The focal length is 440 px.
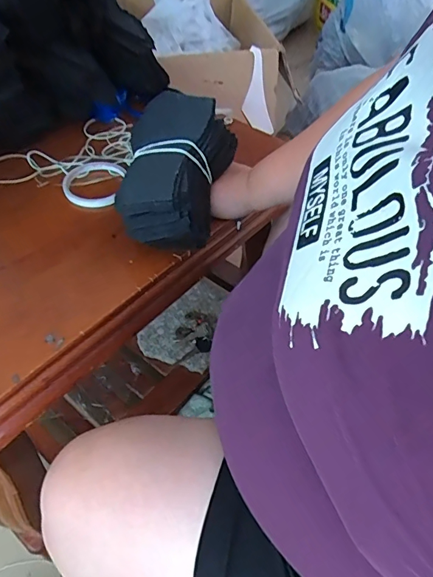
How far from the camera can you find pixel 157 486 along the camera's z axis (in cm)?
35.4

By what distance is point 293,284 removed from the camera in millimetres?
258

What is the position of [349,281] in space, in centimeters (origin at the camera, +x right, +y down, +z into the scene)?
(6.9, -0.4, 22.6)

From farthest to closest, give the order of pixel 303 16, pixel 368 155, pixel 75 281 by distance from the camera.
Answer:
pixel 303 16
pixel 75 281
pixel 368 155

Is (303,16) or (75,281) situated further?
(303,16)

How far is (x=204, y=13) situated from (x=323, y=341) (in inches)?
40.71

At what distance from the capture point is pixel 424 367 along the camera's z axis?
17.5cm

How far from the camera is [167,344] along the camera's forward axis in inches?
31.99

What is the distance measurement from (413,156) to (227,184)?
0.341 metres

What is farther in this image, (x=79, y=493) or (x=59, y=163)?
(x=59, y=163)

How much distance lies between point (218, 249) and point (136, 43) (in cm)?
35.4

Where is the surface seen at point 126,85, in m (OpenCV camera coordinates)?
(-0.142, -0.322, 0.696)

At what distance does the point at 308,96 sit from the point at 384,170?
976 mm

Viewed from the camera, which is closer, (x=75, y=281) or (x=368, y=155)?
(x=368, y=155)

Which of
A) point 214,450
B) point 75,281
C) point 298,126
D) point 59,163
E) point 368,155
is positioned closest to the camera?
point 368,155

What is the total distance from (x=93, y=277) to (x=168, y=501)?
24.4cm

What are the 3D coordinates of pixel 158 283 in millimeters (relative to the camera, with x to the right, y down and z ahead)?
(-66, -5, 496)

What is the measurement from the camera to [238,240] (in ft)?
1.954

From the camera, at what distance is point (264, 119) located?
0.964 meters

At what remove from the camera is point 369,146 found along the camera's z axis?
0.253 m

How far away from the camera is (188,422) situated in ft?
1.436

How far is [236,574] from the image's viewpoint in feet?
1.061

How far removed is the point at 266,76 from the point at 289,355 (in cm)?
82.4
